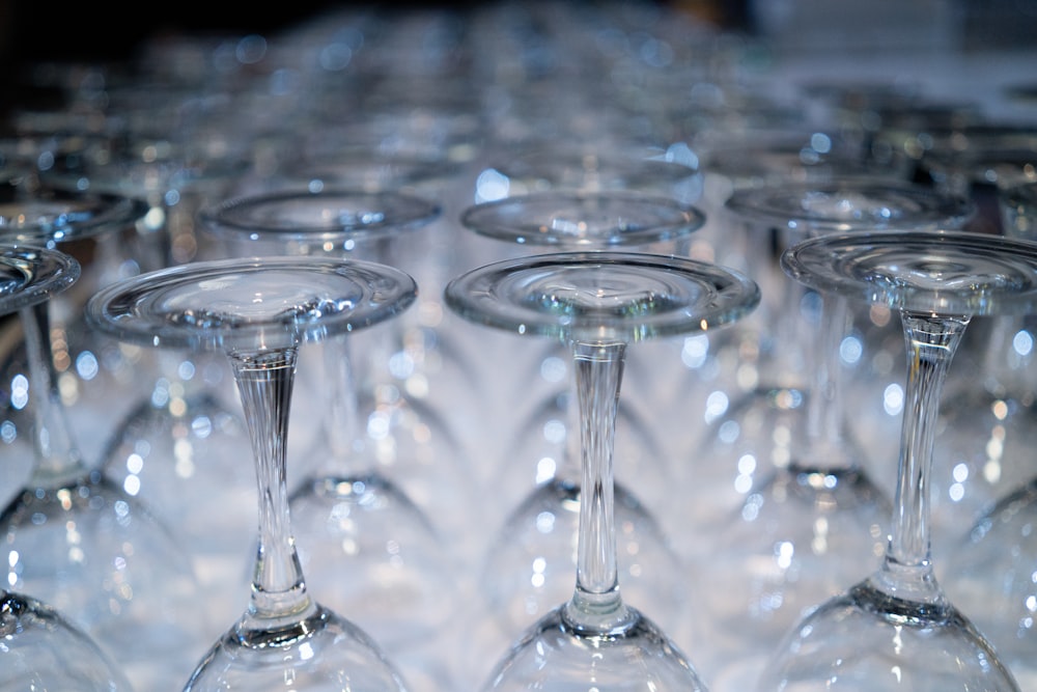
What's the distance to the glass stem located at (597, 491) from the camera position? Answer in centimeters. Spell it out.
Thirty-nine centimetres.

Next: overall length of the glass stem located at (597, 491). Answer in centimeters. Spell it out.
Seven centimetres.

